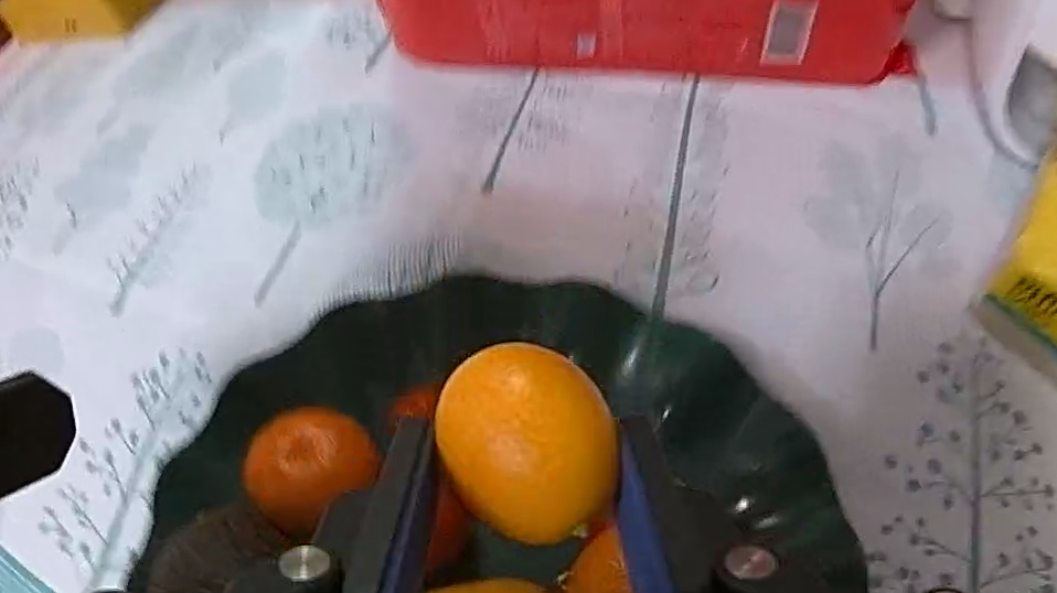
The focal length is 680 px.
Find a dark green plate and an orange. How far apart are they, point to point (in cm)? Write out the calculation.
Dark green plate: at (732, 443), depth ≈ 21.0 cm
Orange: at (523, 428), depth ≈ 11.0 cm
Gap in the image plane ≈ 7.6 cm
Depth gap = 21.0 − 11.0 = 10.0 cm
Total distance = √(gap in the image plane² + depth gap²) = √(7.6² + 10.0²) = 12.6 cm
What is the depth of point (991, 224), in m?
0.264
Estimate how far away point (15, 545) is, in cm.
22.1
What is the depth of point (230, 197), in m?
0.325
